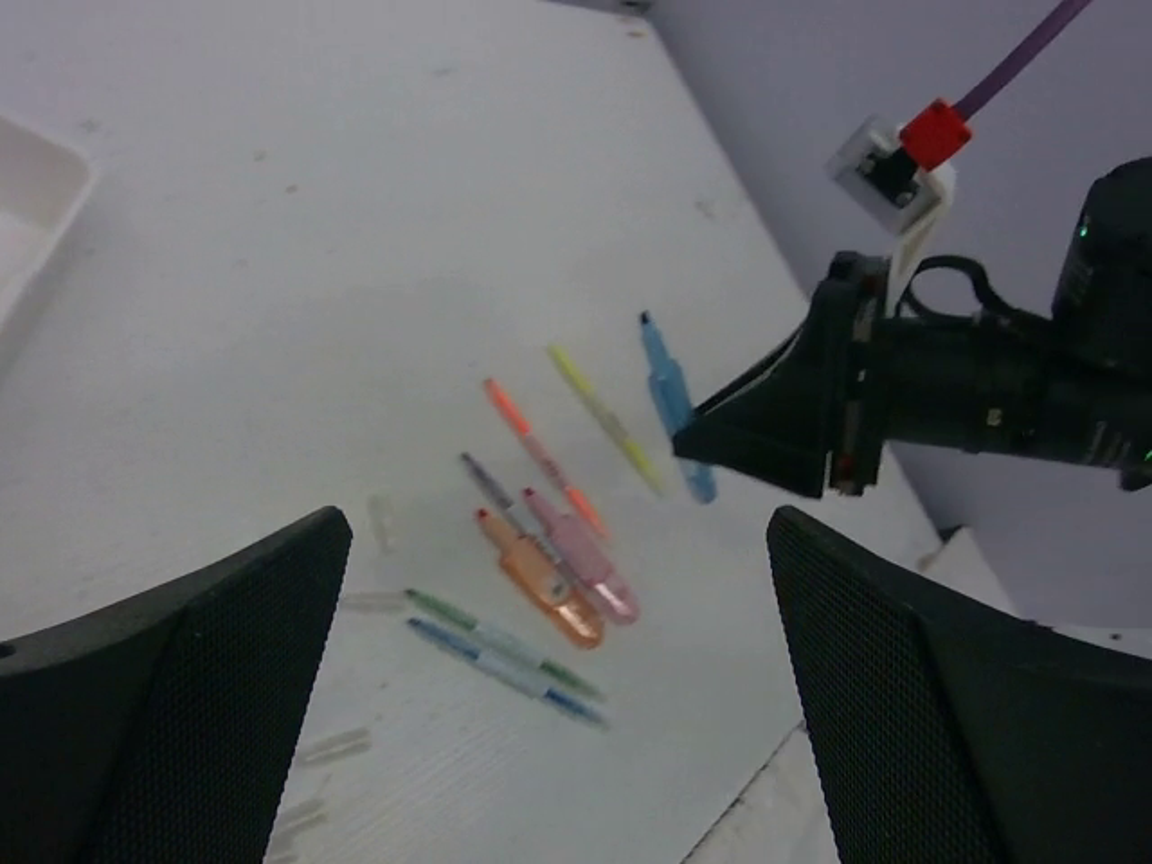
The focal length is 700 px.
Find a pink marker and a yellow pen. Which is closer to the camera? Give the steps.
Pink marker: at (589, 566), depth: about 46.5 cm
Yellow pen: at (569, 373), depth: about 53.0 cm
Depths: 46.5 < 53.0
Closer to the camera: pink marker
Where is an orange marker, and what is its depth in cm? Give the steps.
Pixel: (526, 566)
Edges: (477, 512), (599, 642)
Apparent size = sqrt((599 - 477)^2 + (642 - 512)^2) = 178 px
Actual size: about 11.4 cm
Depth = focal length * actual size / apparent size = 700 * 11.4 / 178 = 44.8 cm
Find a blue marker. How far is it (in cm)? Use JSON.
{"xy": [666, 382], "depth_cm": 35.7}
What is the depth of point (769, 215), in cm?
84.0
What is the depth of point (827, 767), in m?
0.117
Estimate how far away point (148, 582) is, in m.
0.324
